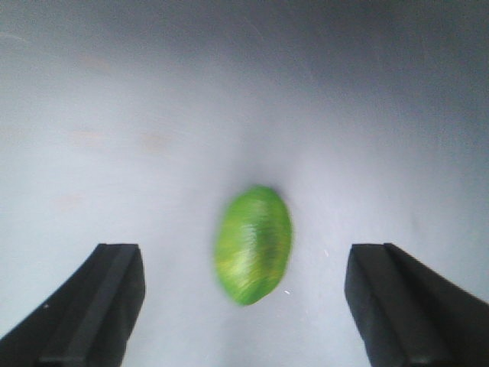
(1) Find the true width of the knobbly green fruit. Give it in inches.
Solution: 2.1 inches
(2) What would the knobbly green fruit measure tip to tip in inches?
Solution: 3.4 inches
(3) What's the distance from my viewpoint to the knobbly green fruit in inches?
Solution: 10.5 inches
